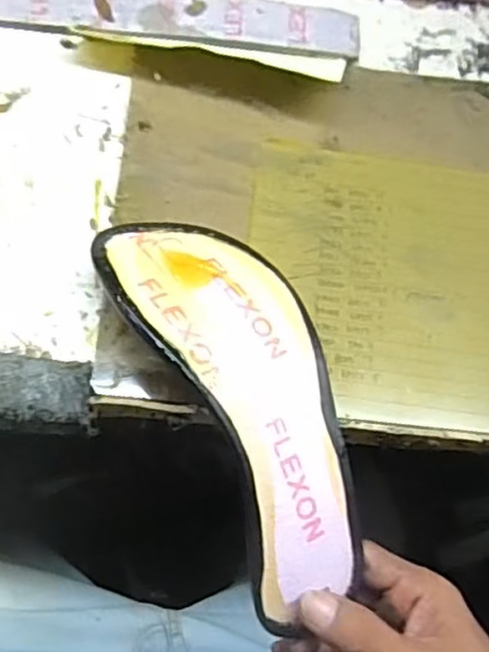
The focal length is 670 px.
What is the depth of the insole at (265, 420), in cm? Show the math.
Edges: (169, 224), (347, 597)
True size ≈ 21.5 cm
Size in pixels = √((347 − 169)² + (597 − 224)²) = 413 px
Distance = focal length × true size / size in pixels = 670 × 21.5 / 413 = 34.9 cm
